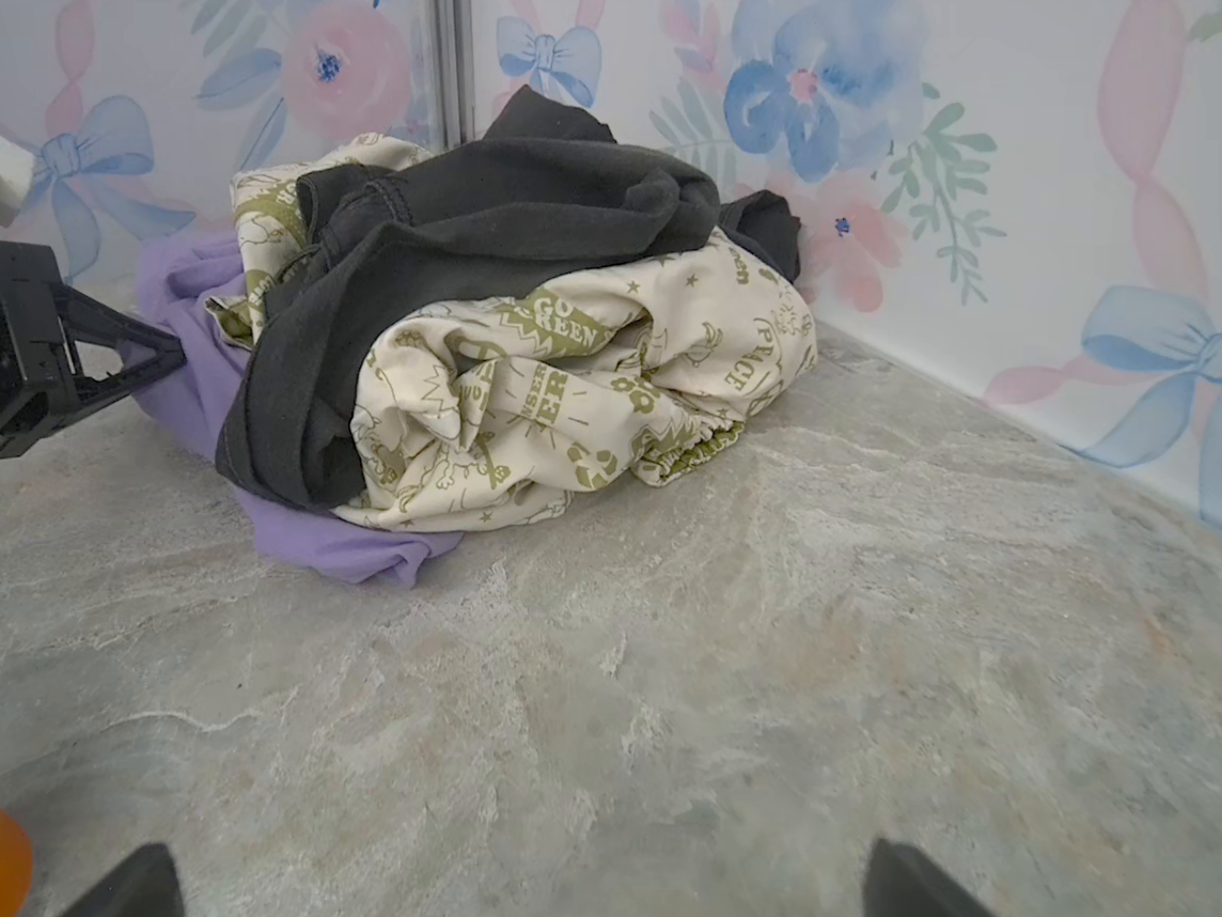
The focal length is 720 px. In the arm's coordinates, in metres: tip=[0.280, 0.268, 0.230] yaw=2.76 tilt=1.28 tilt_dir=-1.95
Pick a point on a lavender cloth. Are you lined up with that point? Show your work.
Lavender cloth: at (353, 547)
Spot straight below the gripper: below the image
Offset right in the image ≈ -0.083 m
Offset up in the image ≈ 0.212 m
Image right, in the arm's axes = (cos(yaw), sin(yaw)) = (cos(2.76), sin(2.76)) = (-0.928, 0.372)
Image up, in the arm's axes = (-sin(yaw), cos(yaw)) = (-0.372, -0.928)
Move = offset right · image right + offset up · image up = -0.083 · (-0.928, 0.372) + 0.212 · (-0.372, -0.928) = (-0.002, -0.228) m
Goal = tip + move = (0.280, 0.268) + (-0.002, -0.228) = (0.278, 0.040) m
Distance to move = √((-0.002)² + (-0.228)²) = 0.228 m
Lined up (within 0.02 m)? 0.228 ≥ 0.02, so no
